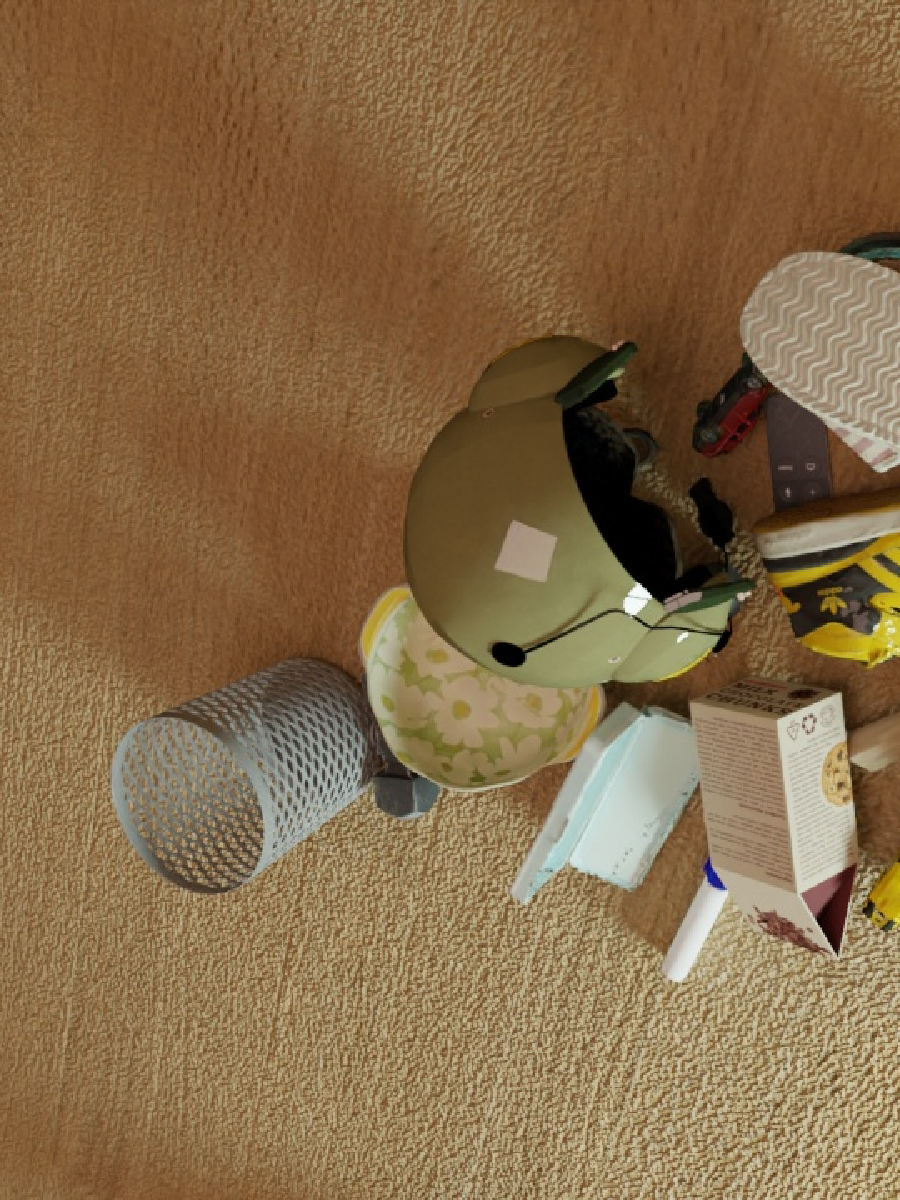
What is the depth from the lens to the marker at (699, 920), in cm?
128.0
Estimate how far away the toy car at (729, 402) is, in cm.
112.7
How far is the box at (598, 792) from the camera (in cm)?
122.8
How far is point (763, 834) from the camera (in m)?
1.143
